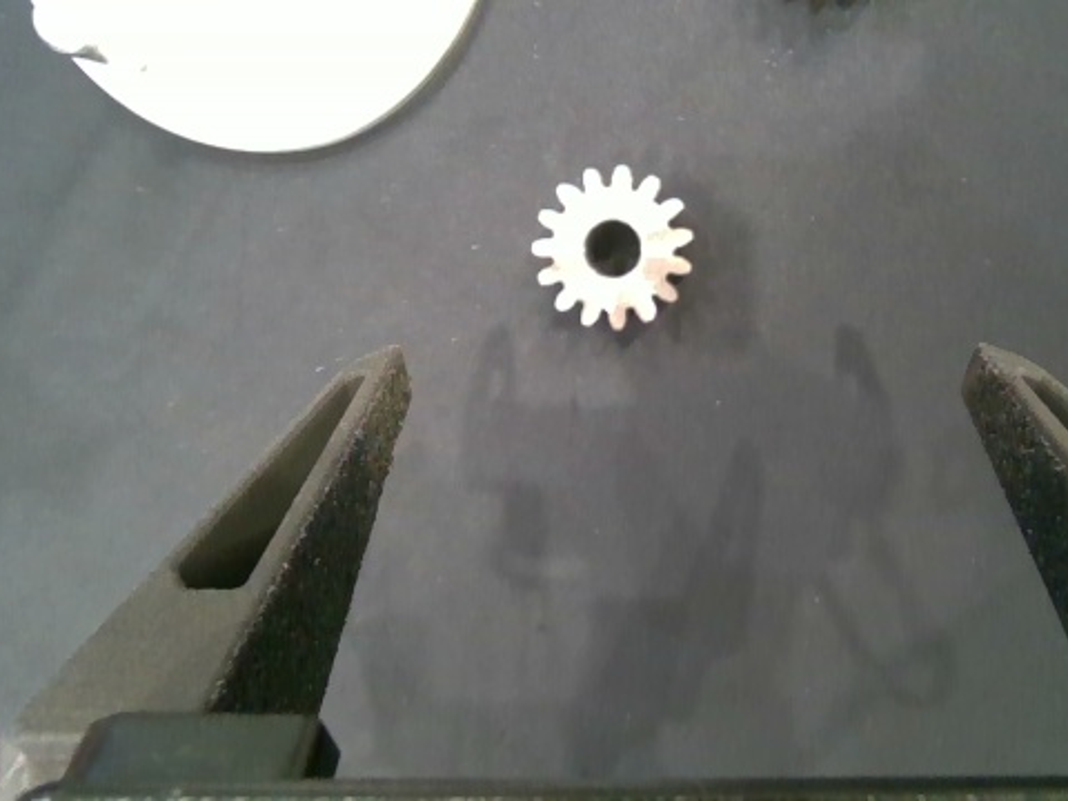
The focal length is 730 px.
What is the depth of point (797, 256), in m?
0.210
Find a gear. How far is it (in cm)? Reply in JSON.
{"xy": [612, 243], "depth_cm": 20.8}
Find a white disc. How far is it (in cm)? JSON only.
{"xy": [265, 76], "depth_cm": 20.4}
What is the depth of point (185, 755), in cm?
6.0
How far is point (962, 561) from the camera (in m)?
0.224
